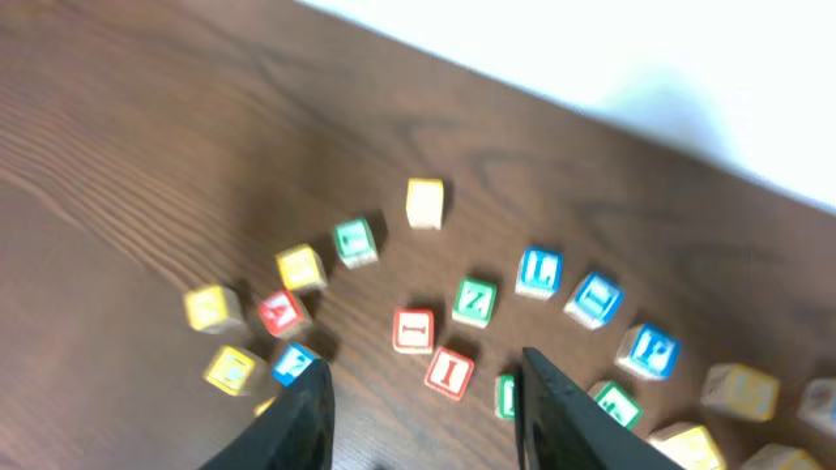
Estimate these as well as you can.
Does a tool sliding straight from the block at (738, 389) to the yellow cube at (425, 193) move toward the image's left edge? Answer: yes
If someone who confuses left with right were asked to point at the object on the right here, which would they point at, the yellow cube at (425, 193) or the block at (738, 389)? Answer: the yellow cube
